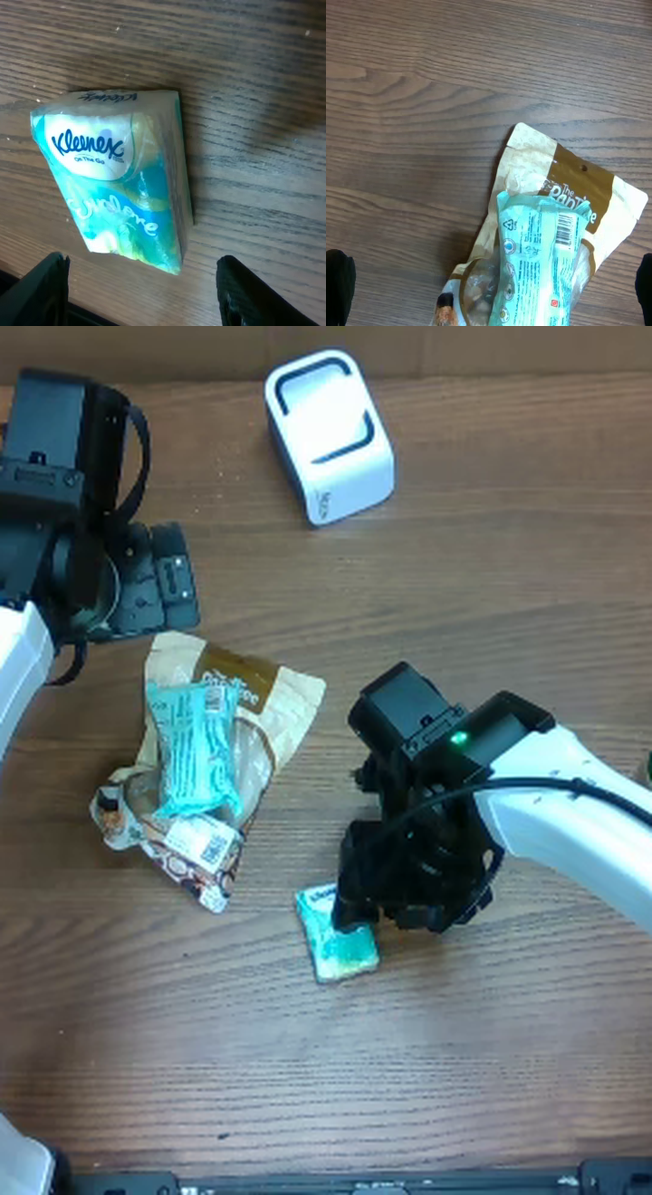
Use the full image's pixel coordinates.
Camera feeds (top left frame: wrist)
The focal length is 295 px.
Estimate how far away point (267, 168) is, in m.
0.111
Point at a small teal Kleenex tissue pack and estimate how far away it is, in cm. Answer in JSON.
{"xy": [117, 181], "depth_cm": 10.5}
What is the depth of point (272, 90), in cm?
9.5
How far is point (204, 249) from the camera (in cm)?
15.2
